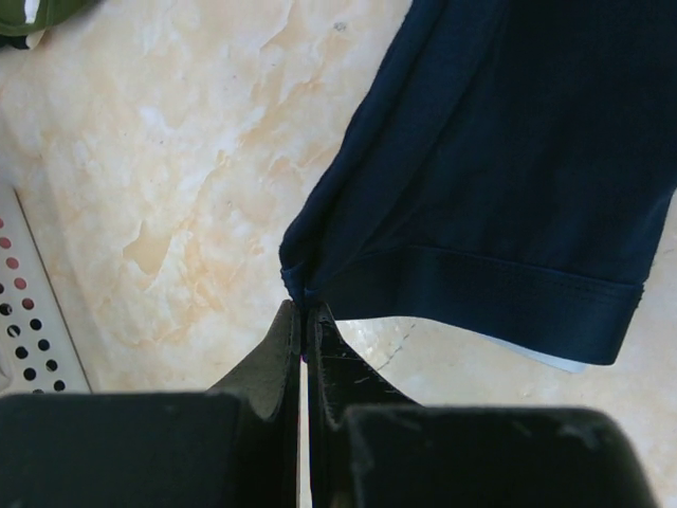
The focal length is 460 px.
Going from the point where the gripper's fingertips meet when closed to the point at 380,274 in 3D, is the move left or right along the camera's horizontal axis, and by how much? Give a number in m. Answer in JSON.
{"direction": "right", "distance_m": 0.026}

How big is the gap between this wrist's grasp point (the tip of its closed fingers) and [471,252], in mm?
78

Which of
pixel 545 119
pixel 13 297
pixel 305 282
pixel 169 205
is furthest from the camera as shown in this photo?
pixel 13 297

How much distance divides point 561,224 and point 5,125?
0.35 meters

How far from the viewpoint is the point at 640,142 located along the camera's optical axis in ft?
0.54

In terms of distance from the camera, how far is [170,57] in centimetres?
24.2

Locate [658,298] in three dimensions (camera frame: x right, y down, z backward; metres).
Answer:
(0.118, 0.017, -0.176)

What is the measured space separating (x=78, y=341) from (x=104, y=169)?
125mm

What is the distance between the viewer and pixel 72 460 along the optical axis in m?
0.03

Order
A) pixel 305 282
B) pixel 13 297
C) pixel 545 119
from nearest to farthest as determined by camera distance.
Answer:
pixel 305 282, pixel 545 119, pixel 13 297

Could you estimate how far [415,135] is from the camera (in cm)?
16.1

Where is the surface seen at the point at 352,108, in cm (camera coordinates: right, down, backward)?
(0.6, -6.6, -20.8)

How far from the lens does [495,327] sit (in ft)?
0.62

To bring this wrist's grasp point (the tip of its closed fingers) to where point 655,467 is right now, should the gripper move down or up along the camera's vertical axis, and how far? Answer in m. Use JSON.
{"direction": "down", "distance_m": 0.064}

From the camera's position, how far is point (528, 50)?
0.564 ft

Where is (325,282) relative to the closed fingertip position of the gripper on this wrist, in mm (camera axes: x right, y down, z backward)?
(6, -10, -2)

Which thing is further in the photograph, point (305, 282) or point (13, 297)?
point (13, 297)

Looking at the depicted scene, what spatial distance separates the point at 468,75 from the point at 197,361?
0.21 meters

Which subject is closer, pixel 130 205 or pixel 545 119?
pixel 545 119

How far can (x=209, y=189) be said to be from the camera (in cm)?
24.5

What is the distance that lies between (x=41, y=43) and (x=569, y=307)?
0.33m

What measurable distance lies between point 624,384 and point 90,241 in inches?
11.80

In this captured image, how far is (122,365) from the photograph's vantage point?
29.5 centimetres

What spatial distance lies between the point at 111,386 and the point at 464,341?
0.24 metres

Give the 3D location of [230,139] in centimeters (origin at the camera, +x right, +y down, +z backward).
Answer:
(-5.7, -6.0, -23.5)

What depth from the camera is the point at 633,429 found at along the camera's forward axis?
0.19 metres
